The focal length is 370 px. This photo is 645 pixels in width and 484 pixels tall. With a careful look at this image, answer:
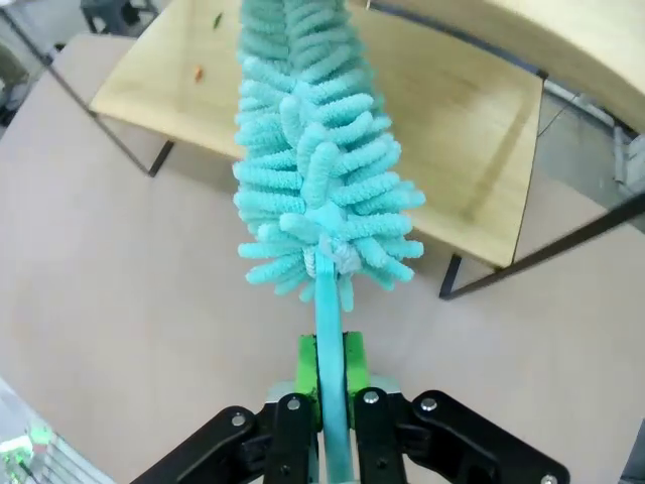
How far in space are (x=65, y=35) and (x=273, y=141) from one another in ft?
7.952

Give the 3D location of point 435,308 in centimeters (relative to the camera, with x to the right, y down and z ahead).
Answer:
(12.6, 6.7, 38.9)

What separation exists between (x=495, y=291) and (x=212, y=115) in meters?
0.352

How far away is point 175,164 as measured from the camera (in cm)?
44.1

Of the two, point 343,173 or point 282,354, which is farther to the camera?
point 282,354

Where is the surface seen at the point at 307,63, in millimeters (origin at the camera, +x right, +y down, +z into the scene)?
(-7, -79, 141)

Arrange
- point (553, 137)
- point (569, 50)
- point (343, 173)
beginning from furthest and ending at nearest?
1. point (553, 137)
2. point (343, 173)
3. point (569, 50)

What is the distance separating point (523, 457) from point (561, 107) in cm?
193.3

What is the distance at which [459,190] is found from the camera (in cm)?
25.0

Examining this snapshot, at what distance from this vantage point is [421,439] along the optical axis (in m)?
0.091

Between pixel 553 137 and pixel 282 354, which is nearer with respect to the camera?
pixel 282 354

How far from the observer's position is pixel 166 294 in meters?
0.400

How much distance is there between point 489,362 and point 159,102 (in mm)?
431

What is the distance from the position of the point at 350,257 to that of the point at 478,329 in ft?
1.012

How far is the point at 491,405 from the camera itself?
36.0 cm

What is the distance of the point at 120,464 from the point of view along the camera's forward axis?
1.143 ft

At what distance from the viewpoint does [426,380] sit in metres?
0.370

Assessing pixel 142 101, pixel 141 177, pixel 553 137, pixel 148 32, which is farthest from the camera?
pixel 553 137

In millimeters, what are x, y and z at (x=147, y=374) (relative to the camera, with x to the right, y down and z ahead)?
(-208, 149, 378)

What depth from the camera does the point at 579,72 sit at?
0.074 m

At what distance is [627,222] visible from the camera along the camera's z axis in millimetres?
114

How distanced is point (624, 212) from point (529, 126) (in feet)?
0.594

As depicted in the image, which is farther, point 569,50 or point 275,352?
point 275,352
